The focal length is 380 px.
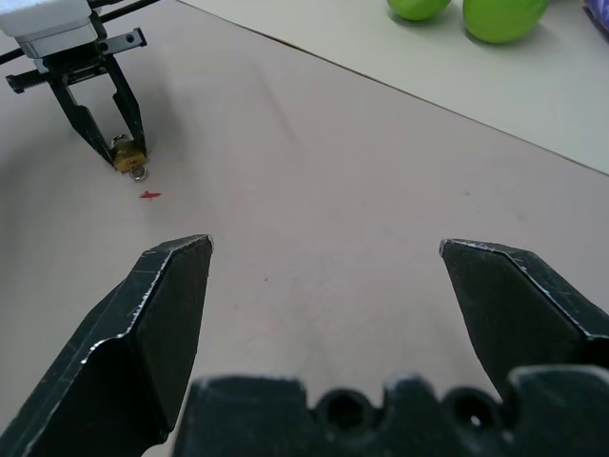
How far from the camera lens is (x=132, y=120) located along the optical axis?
273 mm

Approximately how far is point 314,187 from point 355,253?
57 millimetres

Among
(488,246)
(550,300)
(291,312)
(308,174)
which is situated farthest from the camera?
(308,174)

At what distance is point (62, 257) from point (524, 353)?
0.844 feet

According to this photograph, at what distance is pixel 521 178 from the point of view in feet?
0.804

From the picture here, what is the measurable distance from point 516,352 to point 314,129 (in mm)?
238

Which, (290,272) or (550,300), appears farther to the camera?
(290,272)

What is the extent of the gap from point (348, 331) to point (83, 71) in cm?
24.5

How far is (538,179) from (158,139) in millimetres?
271

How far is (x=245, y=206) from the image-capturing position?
246mm

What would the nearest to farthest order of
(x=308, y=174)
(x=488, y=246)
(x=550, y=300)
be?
(x=550, y=300) < (x=488, y=246) < (x=308, y=174)

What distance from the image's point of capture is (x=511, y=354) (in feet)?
0.240

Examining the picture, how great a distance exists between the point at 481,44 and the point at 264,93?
0.687 feet

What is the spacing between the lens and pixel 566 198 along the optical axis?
233 millimetres

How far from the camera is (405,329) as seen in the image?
7.66 inches

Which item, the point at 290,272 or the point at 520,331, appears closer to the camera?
the point at 520,331

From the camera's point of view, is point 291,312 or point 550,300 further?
point 291,312

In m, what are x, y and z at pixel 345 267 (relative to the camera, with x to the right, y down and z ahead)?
(0.026, 0.023, 0.217)

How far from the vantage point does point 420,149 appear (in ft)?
0.879

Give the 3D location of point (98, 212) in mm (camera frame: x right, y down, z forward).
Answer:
(-139, -10, 254)

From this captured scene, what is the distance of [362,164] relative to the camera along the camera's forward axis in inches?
10.35

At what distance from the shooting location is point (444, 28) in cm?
36.4

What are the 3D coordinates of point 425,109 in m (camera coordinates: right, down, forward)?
(0.098, -0.093, 0.295)
